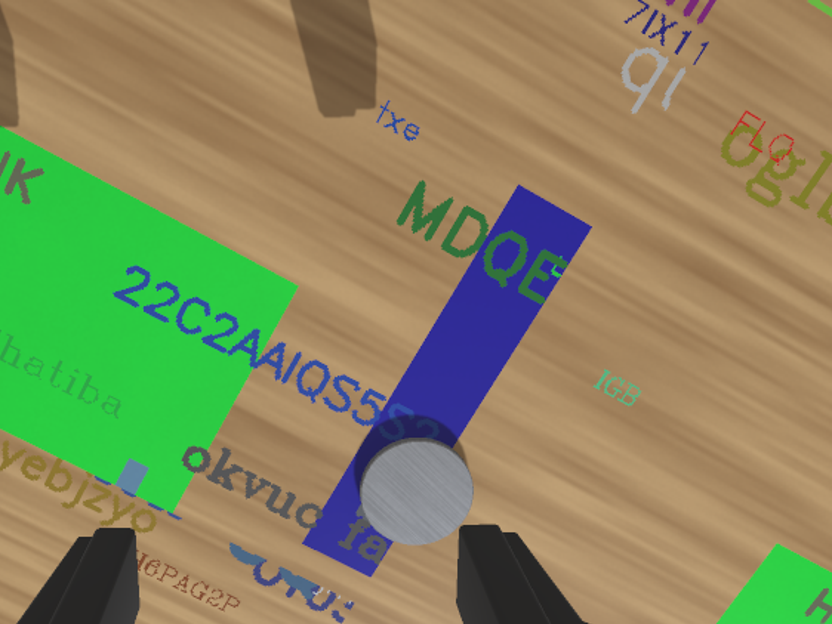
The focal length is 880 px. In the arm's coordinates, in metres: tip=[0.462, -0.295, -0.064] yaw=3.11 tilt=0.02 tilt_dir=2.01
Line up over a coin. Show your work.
Coin: at (416, 491)
Going straight down, the gripper lands at: (295, 482)
Offset right in the picture ~ 0.021 m
Offset up in the picture ~ -0.001 m
Picture right, in the arm's axes = (cos(yaw), sin(yaw)) = (cos(3.11), sin(3.11)) = (-1.000, 0.032)
Picture up, in the arm's axes = (-sin(yaw), cos(yaw)) = (-0.032, -1.000)
Move = offset right * picture right + offset up * picture up = 0.021 * (-1.000, 0.032) + (-0.001) * (-0.032, -1.000) = (-0.021, 0.002) m
New position = tip + move = (0.462, -0.295) + (-0.021, 0.002) = (0.441, -0.293) m
Length of the move = sqrt((-0.021)**2 + 0.002**2) = 0.021 m
Already lined up (within 0.02 m)? 0.021 >= 0.02, so no
